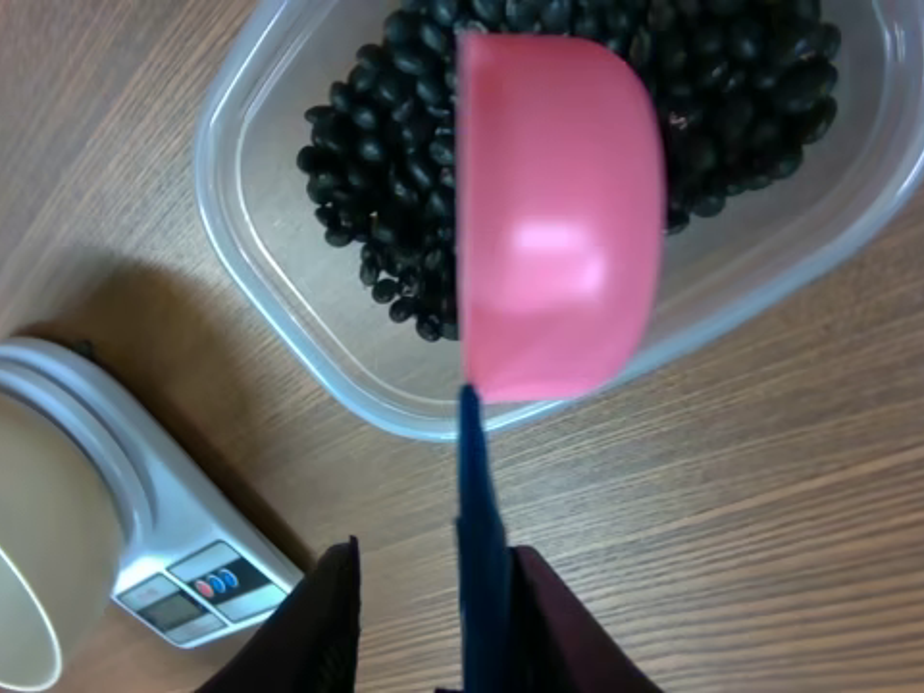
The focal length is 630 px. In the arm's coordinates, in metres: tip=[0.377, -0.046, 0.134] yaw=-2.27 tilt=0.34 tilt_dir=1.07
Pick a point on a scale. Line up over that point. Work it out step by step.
Scale: at (206, 578)
Going straight down, the gripper lands at: (575, 259)
Gap right in the image ≈ -0.185 m
Gap up in the image ≈ -0.214 m
Image right, in the arm's axes = (cos(yaw), sin(yaw)) = (cos(-2.27), sin(-2.27)) = (-0.644, -0.765)
Image up, in the arm's axes = (-sin(yaw), cos(yaw)) = (0.765, -0.644)
Move = gap right × image right + gap up × image up = -0.185 × (-0.644, -0.765) + (-0.214) × (0.765, -0.644) = (-0.045, 0.279) m
Goal = tip + move = (0.377, -0.046) + (-0.045, 0.279) = (0.332, 0.233) m
Length of the move = √((-0.045)² + 0.279²) = 0.283 m
Lined up to begin with (within 0.02 m)? 0.283 ≥ 0.02, so no
